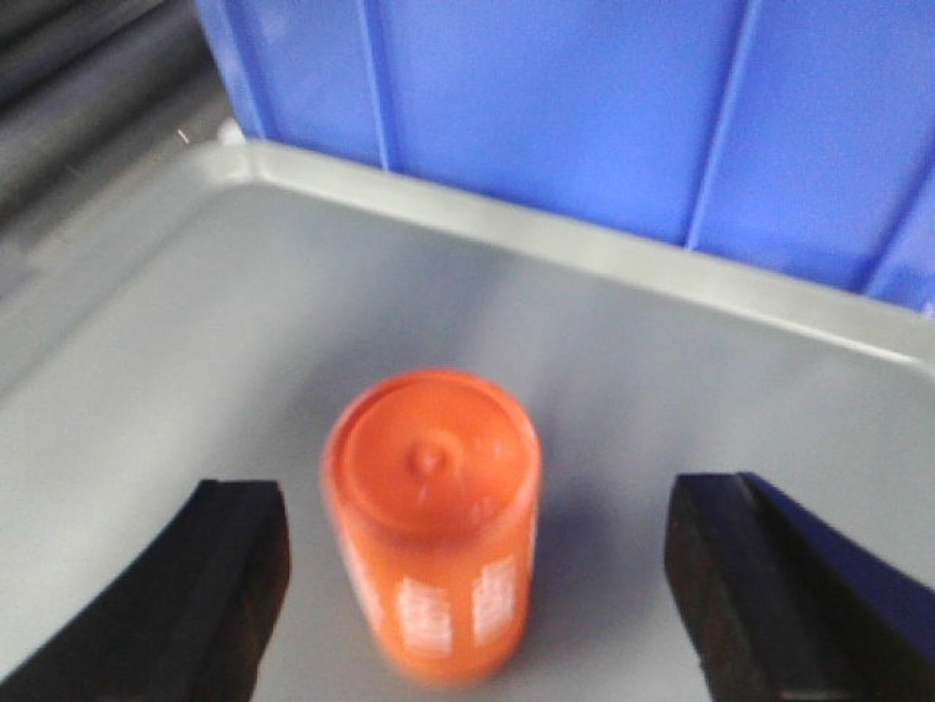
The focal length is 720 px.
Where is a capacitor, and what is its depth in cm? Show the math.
Location: (434, 512)
Endpoints: (331, 515), (534, 535)
Size in the image = sqrt((534 - 331)^2 + (535 - 515)^2) = 204 px
Real size: about 4.4 cm
Depth = focal length * real size / size in the image = 720 * 4.4 / 204 = 15.5 cm
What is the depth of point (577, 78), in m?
0.258
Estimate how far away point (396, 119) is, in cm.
30.8
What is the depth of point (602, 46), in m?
0.245
